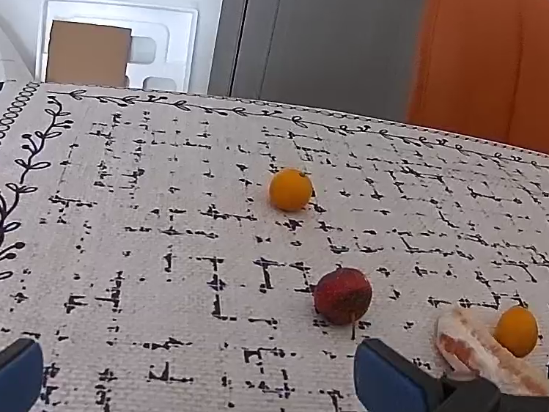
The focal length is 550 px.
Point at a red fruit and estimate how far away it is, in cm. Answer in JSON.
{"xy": [343, 295], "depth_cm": 22.8}
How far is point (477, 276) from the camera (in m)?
0.284
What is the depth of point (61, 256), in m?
0.254
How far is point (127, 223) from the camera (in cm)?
28.4
